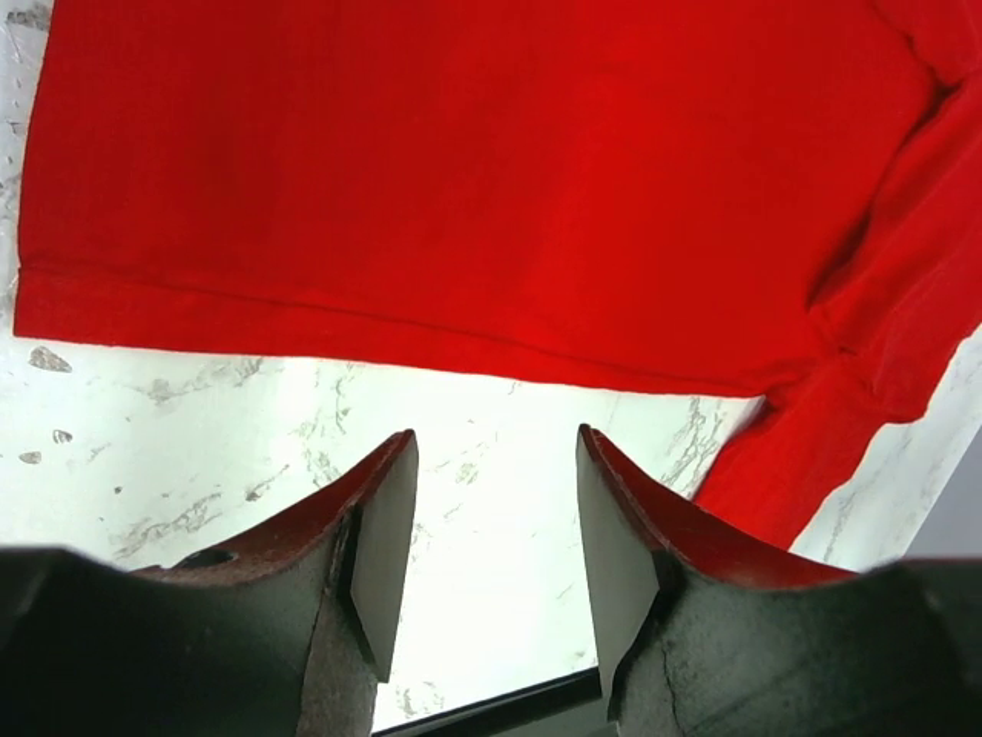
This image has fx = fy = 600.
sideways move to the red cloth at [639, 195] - right 6.3 cm
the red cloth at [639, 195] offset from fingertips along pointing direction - 14.5 cm
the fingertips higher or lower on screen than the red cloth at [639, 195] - lower
